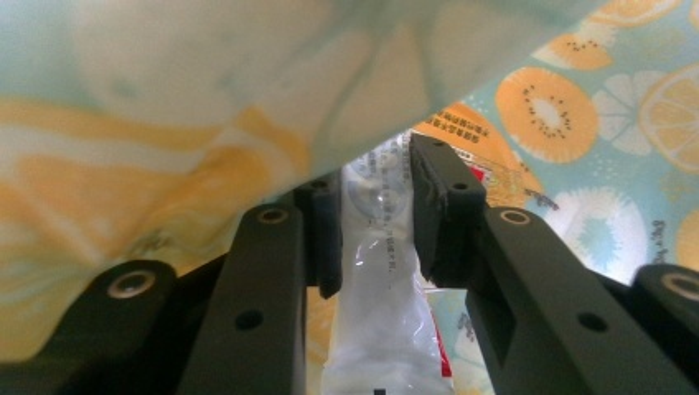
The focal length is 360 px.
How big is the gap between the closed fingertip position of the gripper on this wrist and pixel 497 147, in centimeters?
5.4

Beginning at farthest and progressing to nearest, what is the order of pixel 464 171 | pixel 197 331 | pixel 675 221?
pixel 675 221 > pixel 464 171 > pixel 197 331

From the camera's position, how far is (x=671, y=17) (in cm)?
16.5

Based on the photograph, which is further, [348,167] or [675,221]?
[675,221]

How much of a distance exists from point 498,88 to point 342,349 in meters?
0.135

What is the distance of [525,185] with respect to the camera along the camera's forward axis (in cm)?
15.2

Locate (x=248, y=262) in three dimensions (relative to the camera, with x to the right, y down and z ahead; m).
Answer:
(-0.019, 0.012, 0.065)

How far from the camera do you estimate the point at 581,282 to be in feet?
0.201

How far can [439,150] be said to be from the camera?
0.327 ft

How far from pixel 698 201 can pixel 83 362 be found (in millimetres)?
210

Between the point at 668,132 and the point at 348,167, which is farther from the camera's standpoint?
the point at 668,132

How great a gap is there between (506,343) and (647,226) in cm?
12.4

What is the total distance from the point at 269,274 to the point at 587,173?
151mm

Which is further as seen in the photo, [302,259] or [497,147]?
[497,147]

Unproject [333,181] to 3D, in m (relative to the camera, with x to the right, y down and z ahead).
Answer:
(-0.004, -0.004, 0.090)

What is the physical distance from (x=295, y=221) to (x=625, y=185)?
152mm

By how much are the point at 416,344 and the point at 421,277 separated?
1.7 centimetres

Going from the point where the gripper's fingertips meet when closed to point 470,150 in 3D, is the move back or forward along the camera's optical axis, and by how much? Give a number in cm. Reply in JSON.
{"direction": "forward", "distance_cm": 1.9}

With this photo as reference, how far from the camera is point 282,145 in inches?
3.61

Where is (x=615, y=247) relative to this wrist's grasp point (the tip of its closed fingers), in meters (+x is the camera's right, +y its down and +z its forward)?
(0.105, 0.025, 0.039)

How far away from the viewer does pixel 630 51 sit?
16.8 centimetres

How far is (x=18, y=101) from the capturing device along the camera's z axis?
0.237 feet

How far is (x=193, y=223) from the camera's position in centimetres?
9.6

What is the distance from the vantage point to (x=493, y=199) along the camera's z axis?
123 mm

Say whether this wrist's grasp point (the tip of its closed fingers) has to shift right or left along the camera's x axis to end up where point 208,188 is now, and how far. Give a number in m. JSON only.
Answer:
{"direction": "left", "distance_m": 0.041}

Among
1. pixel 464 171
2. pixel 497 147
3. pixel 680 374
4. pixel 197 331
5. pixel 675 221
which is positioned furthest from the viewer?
pixel 675 221

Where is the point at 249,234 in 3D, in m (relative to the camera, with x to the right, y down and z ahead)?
(-0.020, 0.008, 0.073)
